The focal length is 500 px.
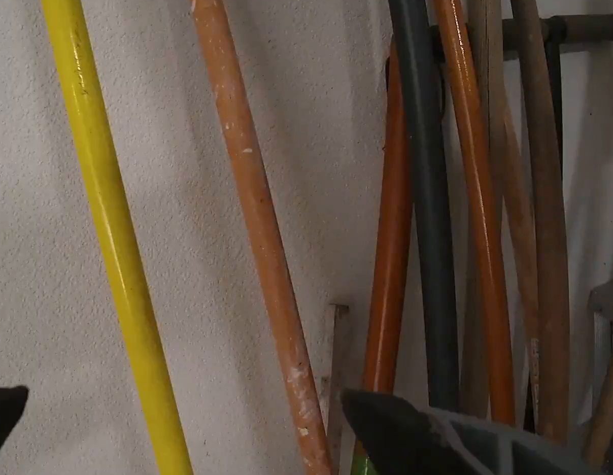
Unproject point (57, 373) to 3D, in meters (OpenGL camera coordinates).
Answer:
(-0.214, -0.120, -0.395)

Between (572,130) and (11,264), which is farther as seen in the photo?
(572,130)

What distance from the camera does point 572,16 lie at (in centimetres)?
60.7

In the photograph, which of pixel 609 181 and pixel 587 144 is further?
pixel 609 181

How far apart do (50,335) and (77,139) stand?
20.4 centimetres

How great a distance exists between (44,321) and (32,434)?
113 mm

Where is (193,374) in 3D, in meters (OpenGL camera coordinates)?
(-0.105, -0.135, -0.472)

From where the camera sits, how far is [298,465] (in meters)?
0.579

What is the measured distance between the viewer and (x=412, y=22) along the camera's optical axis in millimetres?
427

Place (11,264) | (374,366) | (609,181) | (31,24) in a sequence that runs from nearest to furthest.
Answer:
(31,24) → (11,264) → (374,366) → (609,181)

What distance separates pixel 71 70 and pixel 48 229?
0.155 m

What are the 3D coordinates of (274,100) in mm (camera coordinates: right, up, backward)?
(-24, 125, -456)

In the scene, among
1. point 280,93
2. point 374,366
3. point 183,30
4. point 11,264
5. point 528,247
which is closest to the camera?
point 11,264

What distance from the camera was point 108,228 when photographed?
0.898 feet

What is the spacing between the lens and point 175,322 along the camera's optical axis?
0.449 m

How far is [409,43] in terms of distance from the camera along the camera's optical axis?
16.95 inches

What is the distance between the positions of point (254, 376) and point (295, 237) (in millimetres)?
153

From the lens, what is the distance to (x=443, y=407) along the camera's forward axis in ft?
1.670

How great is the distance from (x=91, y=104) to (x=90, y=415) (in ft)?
0.979

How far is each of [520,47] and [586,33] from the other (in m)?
0.183

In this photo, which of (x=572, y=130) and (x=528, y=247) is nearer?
(x=528, y=247)

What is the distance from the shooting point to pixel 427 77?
438mm

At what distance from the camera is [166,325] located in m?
0.444
